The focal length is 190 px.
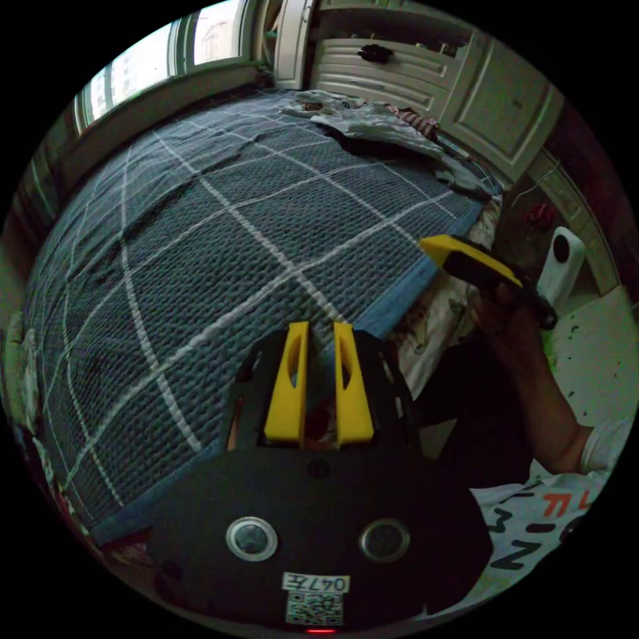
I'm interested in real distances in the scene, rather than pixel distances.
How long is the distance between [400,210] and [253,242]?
0.913 feet

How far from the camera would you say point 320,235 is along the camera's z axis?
0.249 metres

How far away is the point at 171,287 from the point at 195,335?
82 mm

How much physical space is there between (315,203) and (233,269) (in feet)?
0.603

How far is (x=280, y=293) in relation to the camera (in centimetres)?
20.2

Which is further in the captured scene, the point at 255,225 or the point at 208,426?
the point at 255,225

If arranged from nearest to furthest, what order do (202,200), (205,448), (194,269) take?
(205,448)
(194,269)
(202,200)

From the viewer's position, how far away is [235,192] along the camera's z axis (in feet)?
0.894

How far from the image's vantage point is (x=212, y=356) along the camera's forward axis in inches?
6.64

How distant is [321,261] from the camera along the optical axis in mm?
231

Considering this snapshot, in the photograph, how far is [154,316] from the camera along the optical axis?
174 mm

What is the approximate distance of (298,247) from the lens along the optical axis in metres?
0.233

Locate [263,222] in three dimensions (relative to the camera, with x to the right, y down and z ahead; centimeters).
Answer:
(-8.6, -15.0, 24.5)

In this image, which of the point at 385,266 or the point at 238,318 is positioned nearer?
the point at 238,318

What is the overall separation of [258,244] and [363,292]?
150mm

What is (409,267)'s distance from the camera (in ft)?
0.826

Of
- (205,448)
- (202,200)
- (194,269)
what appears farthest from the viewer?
(202,200)

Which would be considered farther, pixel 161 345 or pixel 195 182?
pixel 195 182

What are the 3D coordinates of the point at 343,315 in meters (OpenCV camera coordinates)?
(0.024, -0.010, 0.208)

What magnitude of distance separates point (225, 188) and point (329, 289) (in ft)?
0.992

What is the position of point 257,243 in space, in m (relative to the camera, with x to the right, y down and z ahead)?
(-0.086, -0.107, 0.227)

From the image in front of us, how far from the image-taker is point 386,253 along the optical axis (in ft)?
0.837

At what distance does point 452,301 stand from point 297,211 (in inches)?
11.48
